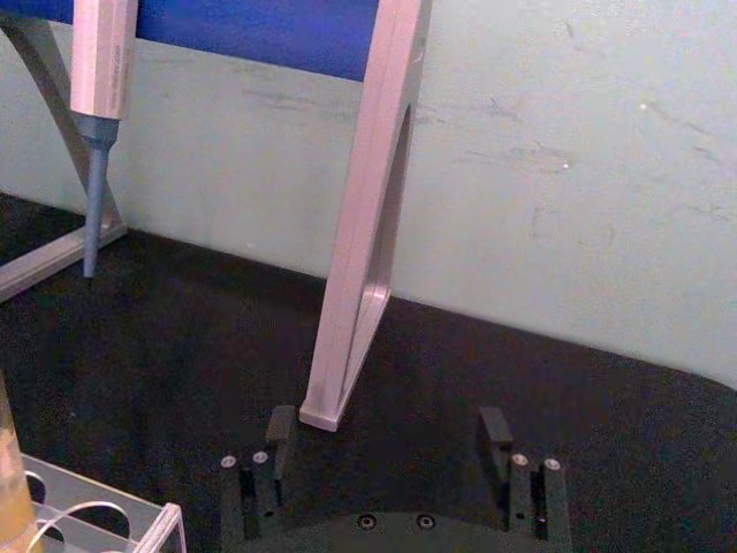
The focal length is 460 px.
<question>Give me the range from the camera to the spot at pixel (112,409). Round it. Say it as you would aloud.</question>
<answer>Twenty-nine centimetres.</answer>
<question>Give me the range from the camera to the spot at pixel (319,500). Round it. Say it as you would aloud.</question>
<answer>Twenty-six centimetres.</answer>
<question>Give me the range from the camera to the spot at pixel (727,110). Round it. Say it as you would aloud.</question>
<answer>Thirty-one centimetres.</answer>
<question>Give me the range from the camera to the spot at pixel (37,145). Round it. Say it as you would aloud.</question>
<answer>Forty-seven centimetres.</answer>
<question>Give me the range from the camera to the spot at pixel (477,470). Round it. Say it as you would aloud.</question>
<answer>Twenty-nine centimetres.</answer>
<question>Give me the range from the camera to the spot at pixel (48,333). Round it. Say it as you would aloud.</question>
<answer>Thirty-four centimetres.</answer>
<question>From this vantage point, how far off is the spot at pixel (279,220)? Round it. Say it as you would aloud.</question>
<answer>Forty-four centimetres.</answer>
